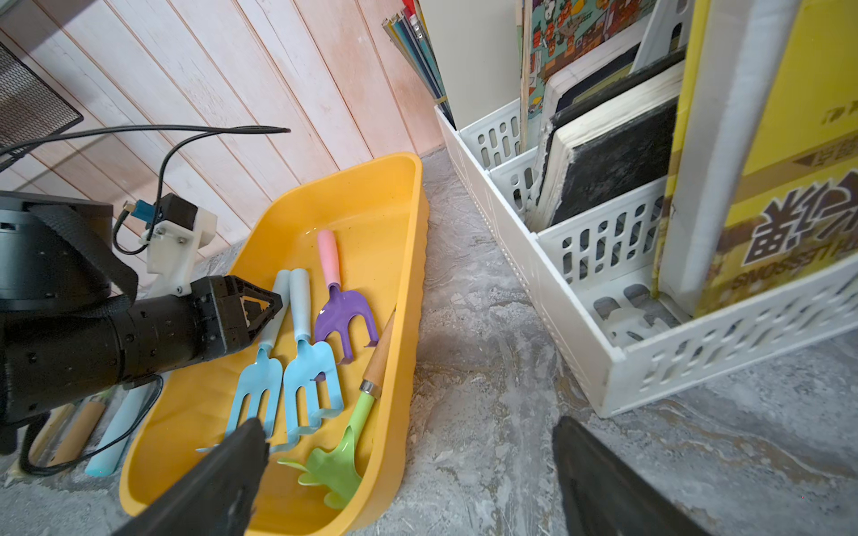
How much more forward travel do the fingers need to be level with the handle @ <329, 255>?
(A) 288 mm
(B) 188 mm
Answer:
A
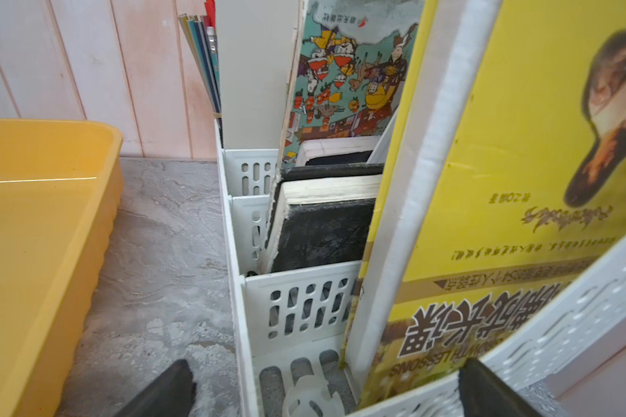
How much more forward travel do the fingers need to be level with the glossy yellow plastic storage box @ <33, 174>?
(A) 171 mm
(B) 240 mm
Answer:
B
